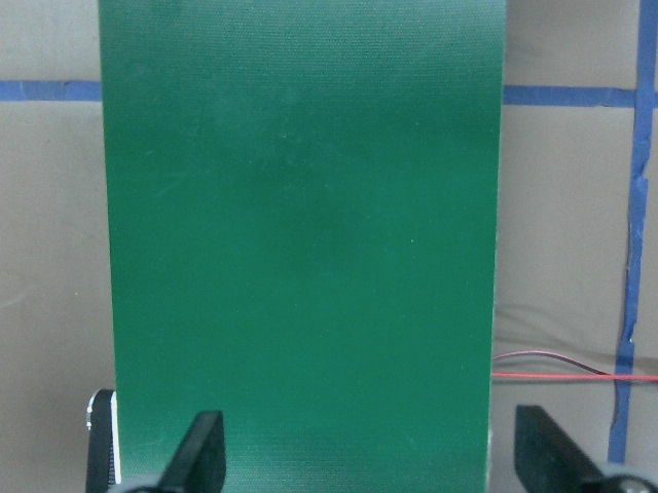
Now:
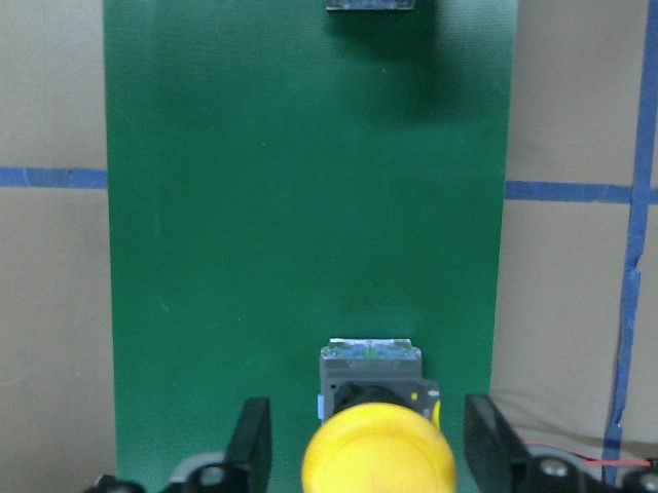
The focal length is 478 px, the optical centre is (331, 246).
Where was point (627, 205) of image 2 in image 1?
[631, 110]
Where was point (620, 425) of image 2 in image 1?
[632, 341]
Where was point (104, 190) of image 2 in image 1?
[99, 102]
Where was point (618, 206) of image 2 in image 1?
[622, 111]
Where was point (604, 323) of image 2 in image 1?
[611, 232]
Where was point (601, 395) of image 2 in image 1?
[611, 309]
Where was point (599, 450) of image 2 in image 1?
[612, 366]
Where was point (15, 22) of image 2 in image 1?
out of view
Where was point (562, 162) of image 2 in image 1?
[564, 66]
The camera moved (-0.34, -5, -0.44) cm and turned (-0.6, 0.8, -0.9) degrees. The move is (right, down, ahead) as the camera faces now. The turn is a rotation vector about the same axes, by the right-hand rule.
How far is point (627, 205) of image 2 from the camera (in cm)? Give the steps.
In image 1: (631, 110)
Lens distortion: small
With the camera's turn undone = (631, 110) rotated by (0.6, -0.8, 0.9) degrees = (625, 110)
Disparity in y = 110 - 205 = -95 px
Pixels from centre = 110 - 246 = -136 px
Depth = (focal length * move down - pixels from centre * move ahead) / disparity = (478 * (-5) - (-136) * (-0.44)) / (-95) = (-2390 - 59.84) / (-95) = -2449.84 / (-95) = 25.8 cm
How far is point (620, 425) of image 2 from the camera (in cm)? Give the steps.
In image 1: (632, 341)
Lens distortion: small
With the camera's turn undone = (632, 341) rotated by (0.6, -0.8, 0.9) degrees = (621, 340)
Disparity in y = 340 - 425 = -85 px
Pixels from centre = 340 - 246 = 94 px
Depth = (focal length * move down - pixels from centre * move ahead) / disparity = (478 * (-5) - 94 * (-0.44)) / (-85) = (-2390 - (-41.36)) / (-85) = -2348.64 / (-85) = 27.6 cm
